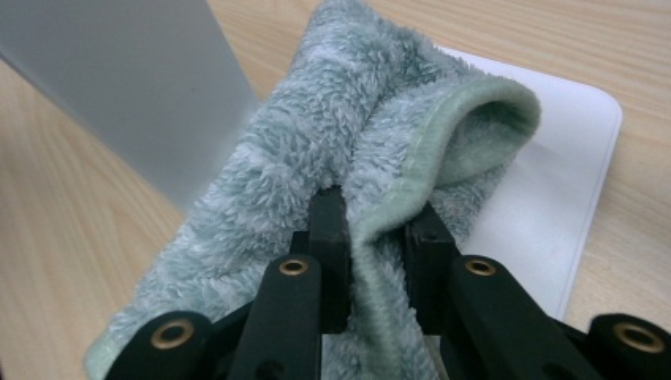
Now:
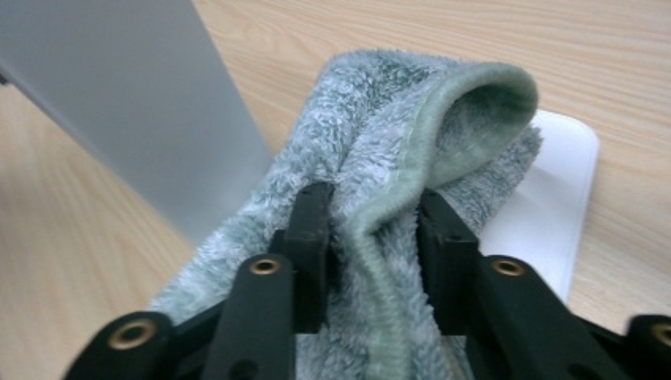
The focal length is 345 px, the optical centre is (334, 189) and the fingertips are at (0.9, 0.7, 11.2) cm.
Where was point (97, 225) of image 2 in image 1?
[89, 192]
